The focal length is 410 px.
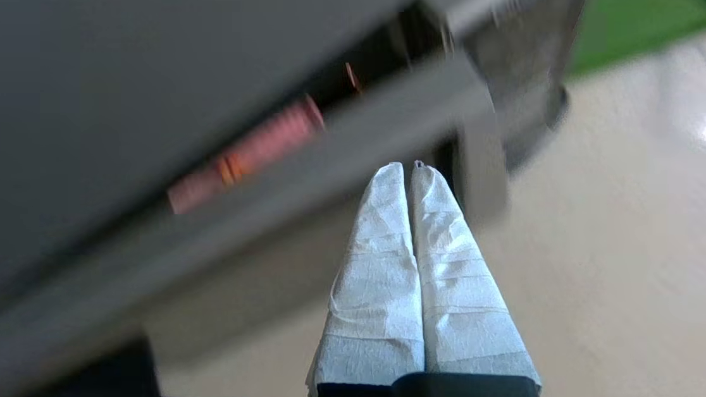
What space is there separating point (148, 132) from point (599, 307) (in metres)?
0.424

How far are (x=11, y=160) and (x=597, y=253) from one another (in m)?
0.494

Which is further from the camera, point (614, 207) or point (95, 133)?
point (614, 207)

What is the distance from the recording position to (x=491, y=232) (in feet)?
1.444

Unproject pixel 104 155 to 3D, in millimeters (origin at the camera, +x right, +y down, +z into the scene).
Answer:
(-148, -25, 247)

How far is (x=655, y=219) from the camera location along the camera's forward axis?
0.400 m

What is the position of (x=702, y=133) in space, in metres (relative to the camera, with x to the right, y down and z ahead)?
(0.361, -0.068, 0.405)

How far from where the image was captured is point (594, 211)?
16.40 inches

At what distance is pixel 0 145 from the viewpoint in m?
0.265

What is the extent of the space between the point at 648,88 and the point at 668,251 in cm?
17.7

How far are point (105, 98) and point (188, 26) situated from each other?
0.225 ft

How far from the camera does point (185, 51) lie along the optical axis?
0.245m

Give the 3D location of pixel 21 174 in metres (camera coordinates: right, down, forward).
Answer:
(-0.206, -0.015, 0.258)

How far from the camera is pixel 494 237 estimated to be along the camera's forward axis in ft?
1.438

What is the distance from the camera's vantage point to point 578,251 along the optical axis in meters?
0.412

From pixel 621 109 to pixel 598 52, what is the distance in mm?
69

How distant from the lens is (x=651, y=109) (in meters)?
0.424

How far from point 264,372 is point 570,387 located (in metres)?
0.324

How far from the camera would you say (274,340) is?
476 millimetres

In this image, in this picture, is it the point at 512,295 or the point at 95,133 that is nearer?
the point at 95,133

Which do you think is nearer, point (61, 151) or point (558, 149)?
point (61, 151)
